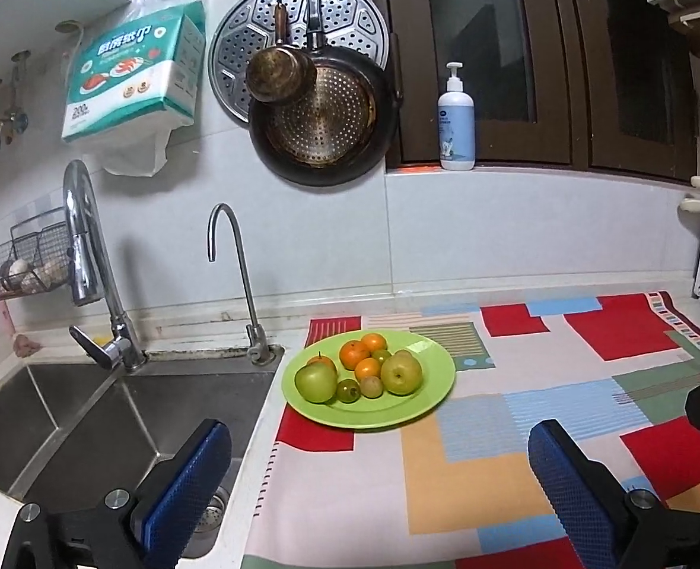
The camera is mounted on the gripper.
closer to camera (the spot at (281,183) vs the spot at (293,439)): The spot at (293,439)
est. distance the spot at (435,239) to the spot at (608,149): 430 mm
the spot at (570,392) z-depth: 375 mm
